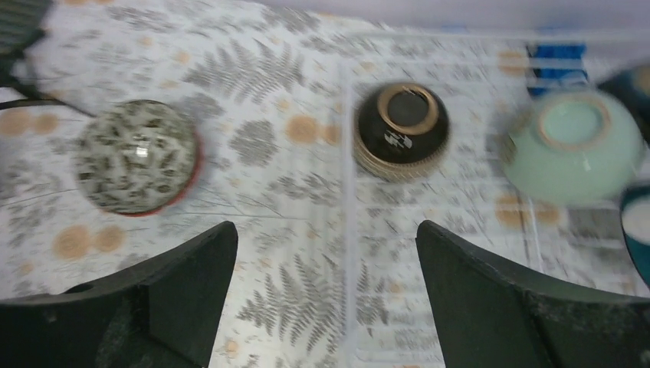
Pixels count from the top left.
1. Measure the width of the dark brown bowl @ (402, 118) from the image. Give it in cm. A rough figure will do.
About 9 centimeters
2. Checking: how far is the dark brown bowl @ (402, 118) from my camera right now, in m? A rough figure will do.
About 0.31 meters
